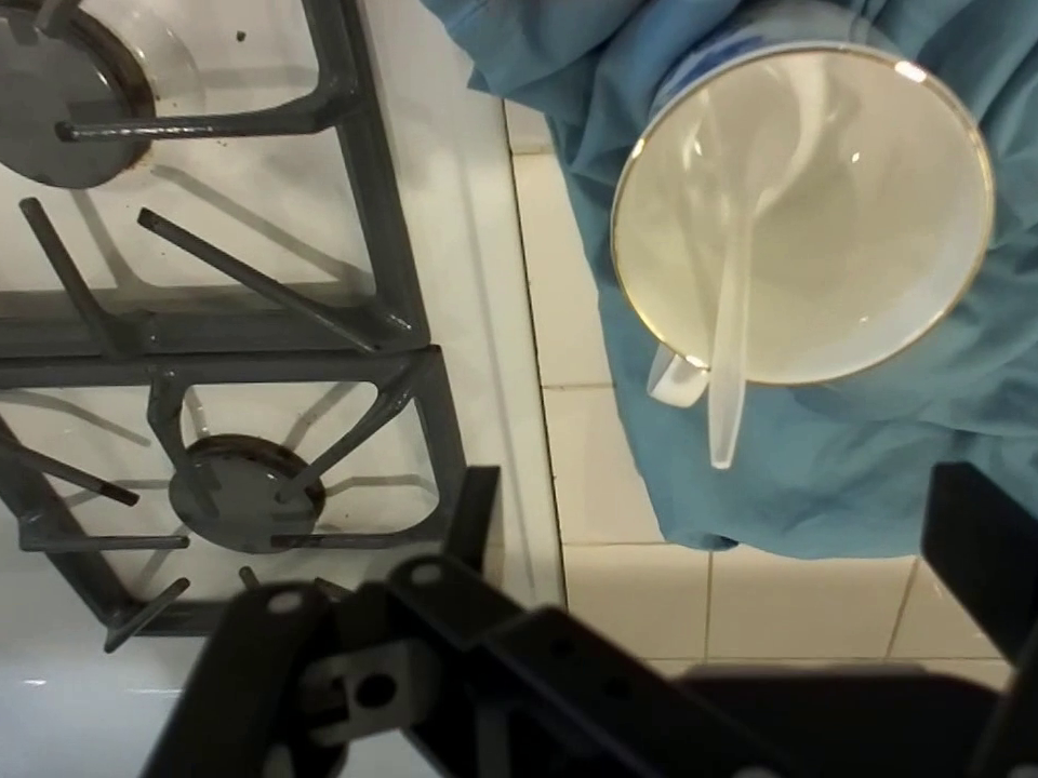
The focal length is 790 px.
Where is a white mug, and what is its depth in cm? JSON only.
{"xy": [870, 233], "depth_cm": 21.4}
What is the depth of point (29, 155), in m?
0.306
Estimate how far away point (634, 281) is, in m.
0.211
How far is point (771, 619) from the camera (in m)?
0.468
